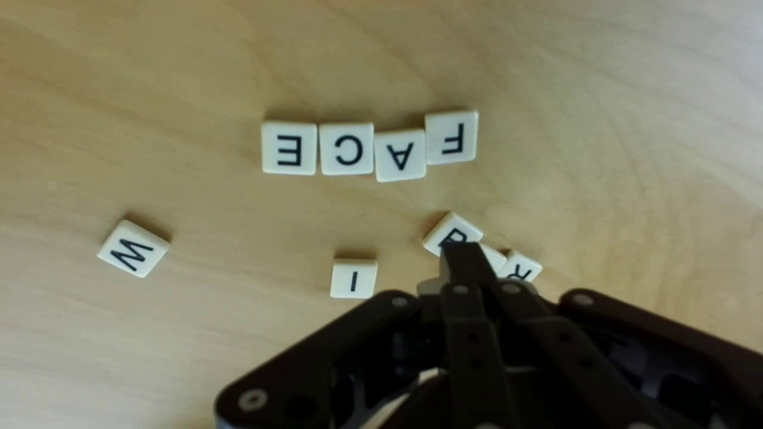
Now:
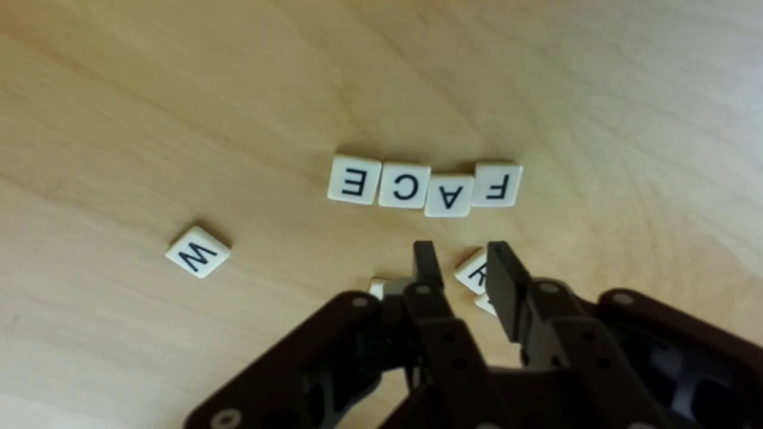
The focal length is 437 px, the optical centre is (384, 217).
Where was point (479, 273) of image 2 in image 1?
[449, 239]
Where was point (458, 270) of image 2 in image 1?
[427, 239]
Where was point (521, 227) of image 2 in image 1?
[489, 183]
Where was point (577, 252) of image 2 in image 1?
[557, 206]
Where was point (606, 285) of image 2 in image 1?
[593, 240]
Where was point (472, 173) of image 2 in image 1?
[421, 126]
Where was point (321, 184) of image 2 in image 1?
[253, 157]
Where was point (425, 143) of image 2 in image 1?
[364, 97]
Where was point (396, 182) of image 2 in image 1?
[336, 146]
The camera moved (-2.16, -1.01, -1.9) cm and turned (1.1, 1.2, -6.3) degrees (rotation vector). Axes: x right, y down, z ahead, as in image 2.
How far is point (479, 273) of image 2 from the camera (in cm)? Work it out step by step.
Same point in image 1: (449, 239)
Lens distortion: small
With the camera's turn undone = (449, 239) rotated by (-1.1, -1.2, 6.3) degrees = (437, 254)
Shift in x = 437 - 479 = -42 px
Pixels from centre = 437 - 384 = 53 px
Depth = (focal length * move right - pixels from centre * move ahead) / shift = (437 * (-2.16) - 53 * (-1.9)) / (-42) = (-943.92 - (-100.7)) / (-42) = -843.22 / (-42) = 20.1 cm
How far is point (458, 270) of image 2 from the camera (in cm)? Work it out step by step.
Same point in image 1: (427, 239)
Lens distortion: small
With the camera's turn undone = (427, 239) rotated by (-1.1, -1.2, 6.3) degrees = (415, 251)
Shift in x = 415 - 458 = -43 px
Pixels from centre = 415 - 384 = 31 px
Depth = (focal length * move right - pixels from centre * move ahead) / shift = (437 * (-2.16) - 31 * (-1.9)) / (-43) = (-943.92 - (-58.9)) / (-43) = -885.02 / (-43) = 20.6 cm
